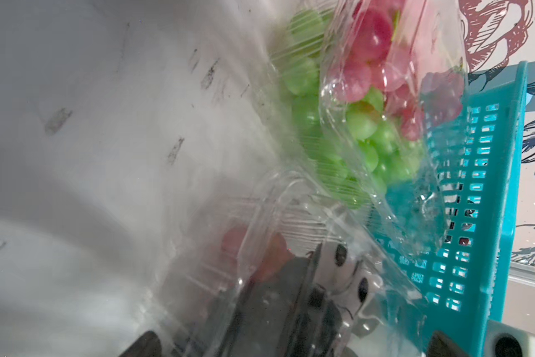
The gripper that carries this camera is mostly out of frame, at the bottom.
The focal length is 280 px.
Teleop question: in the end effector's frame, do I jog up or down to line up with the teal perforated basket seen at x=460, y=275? down
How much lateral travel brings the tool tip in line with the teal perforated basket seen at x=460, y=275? right: 0.111 metres
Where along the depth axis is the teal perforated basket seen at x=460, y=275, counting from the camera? about 0.187 metres
